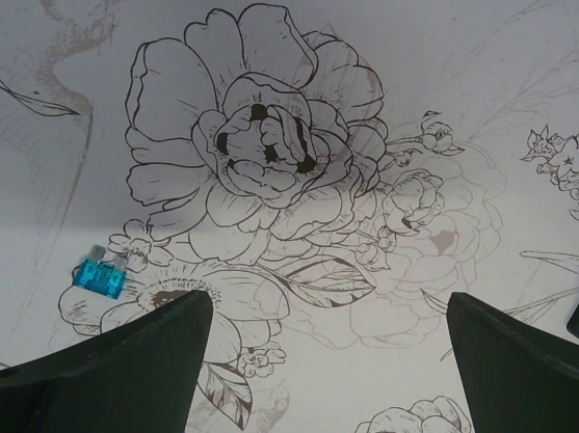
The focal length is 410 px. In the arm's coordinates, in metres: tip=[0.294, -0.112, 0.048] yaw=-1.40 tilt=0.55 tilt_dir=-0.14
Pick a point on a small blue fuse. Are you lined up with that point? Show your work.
Small blue fuse: pixel (102, 277)
Spot straight below the gripper: (302, 256)
Offset right in the image: about -0.088 m
Offset up in the image: about -0.002 m
Image right, in the arm's axes = (cos(yaw), sin(yaw)) = (cos(-1.40), sin(-1.40)) = (0.170, -0.985)
Image up, in the arm's axes = (-sin(yaw), cos(yaw)) = (0.985, 0.170)
Move = offset right * image right + offset up * image up = -0.088 * (0.170, -0.985) + (-0.002) * (0.985, 0.170) = (-0.017, 0.086) m
Target = tip + move = (0.294, -0.112) + (-0.017, 0.086) = (0.277, -0.026) m
Distance to move = sqrt((-0.017)^2 + 0.086^2) = 0.088 m
Lined up (within 0.02 m)? 0.088 >= 0.02, so no
